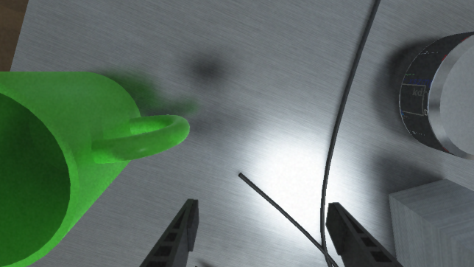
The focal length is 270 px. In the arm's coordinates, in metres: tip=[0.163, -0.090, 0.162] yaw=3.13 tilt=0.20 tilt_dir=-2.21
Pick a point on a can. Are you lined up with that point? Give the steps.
Can: at (455, 95)
Going straight down, the gripper lands at: (239, 151)
Gap right in the picture ≈ 0.130 m
Gap up in the picture ≈ 0.044 m
Picture right, in the arm's axes = (cos(yaw), sin(yaw)) = (cos(3.13), sin(3.13)) = (-1.000, 0.012)
Picture up, in the arm's axes = (-sin(yaw), cos(yaw)) = (-0.012, -1.000)
Move = gap right × picture right + gap up × picture up = 0.130 × (-1.000, 0.012) + 0.044 × (-0.012, -1.000) = (-0.131, -0.042) m
New position = tip + move = (0.163, -0.090) + (-0.131, -0.042) = (0.032, -0.132) m
Distance to move = √((-0.131)² + (-0.042)²) = 0.138 m
Lined up (within 0.02 m)? 0.138 ≥ 0.02, so no
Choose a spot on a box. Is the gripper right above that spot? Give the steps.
Box: at (450, 245)
Going straight down, the gripper lands at: (239, 151)
Gap right in the picture ≈ 0.121 m
Gap up in the picture ≈ -0.044 m
Picture right, in the arm's axes = (cos(yaw), sin(yaw)) = (cos(3.13), sin(3.13)) = (-1.000, 0.012)
Picture up, in the arm's axes = (-sin(yaw), cos(yaw)) = (-0.012, -1.000)
Move = gap right × picture right + gap up × picture up = 0.121 × (-1.000, 0.012) + (-0.044) × (-0.012, -1.000) = (-0.120, 0.045) m
New position = tip + move = (0.163, -0.090) + (-0.120, 0.045) = (0.043, -0.045) m
Distance to move = √((-0.120)² + 0.045²) = 0.128 m
Lined up (within 0.02 m)? 0.128 ≥ 0.02, so no
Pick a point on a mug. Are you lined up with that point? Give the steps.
Mug: at (35, 164)
Going straight down, the gripper lands at: (239, 151)
Gap right in the picture ≈ -0.132 m
Gap up in the picture ≈ -0.002 m
Picture right, in the arm's axes = (cos(yaw), sin(yaw)) = (cos(3.13), sin(3.13)) = (-1.000, 0.012)
Picture up, in the arm's axes = (-sin(yaw), cos(yaw)) = (-0.012, -1.000)
Move = gap right × picture right + gap up × picture up = -0.132 × (-1.000, 0.012) + (-0.002) × (-0.012, -1.000) = (0.132, 0.000) m
New position = tip + move = (0.163, -0.090) + (0.132, 0.000) = (0.295, -0.090) m
Distance to move = √(0.132² + 0.000²) = 0.132 m
Lined up (within 0.02 m)? 0.132 ≥ 0.02, so no
